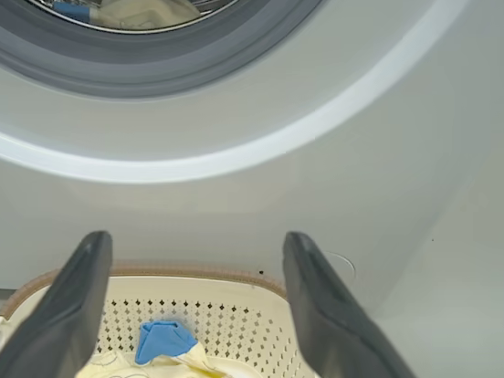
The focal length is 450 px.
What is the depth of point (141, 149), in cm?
39.9
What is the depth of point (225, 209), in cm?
42.5
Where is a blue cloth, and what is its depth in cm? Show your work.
Pixel: (167, 339)
Edges: (137, 345), (188, 332)
Size in the image = sqrt((188 - 137)^2 + (345 - 332)^2) = 53 px
Physical size: about 5.7 cm
Depth = focal length * physical size / size in the image = 450 * 5.7 / 53 = 48.4 cm
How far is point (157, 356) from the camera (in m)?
0.498
